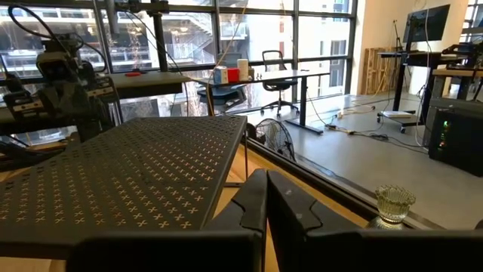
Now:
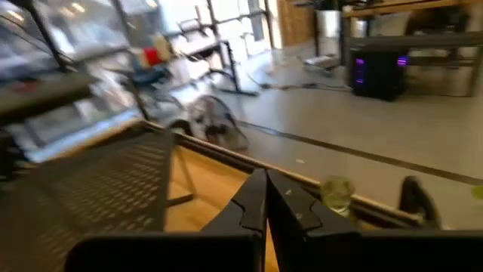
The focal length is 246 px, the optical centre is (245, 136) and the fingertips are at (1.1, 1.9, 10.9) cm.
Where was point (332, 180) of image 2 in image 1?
[386, 189]
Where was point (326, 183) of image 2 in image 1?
[378, 192]
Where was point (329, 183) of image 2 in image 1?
[382, 191]
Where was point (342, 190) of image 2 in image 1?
[397, 198]
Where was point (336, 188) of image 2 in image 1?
[389, 196]
